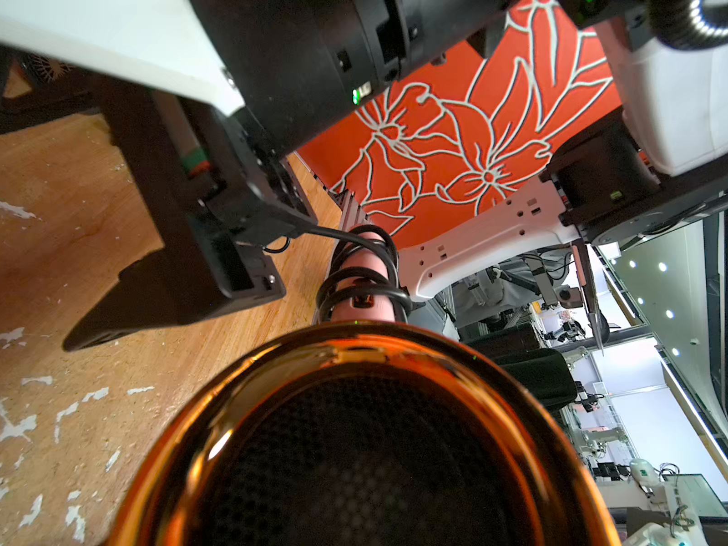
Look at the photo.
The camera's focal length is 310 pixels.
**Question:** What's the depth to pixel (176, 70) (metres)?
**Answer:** 0.062m

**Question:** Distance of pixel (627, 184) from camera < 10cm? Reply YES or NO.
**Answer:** NO

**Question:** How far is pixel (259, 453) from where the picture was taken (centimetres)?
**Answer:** 7.0cm

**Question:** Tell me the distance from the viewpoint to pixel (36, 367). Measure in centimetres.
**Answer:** 19.9cm

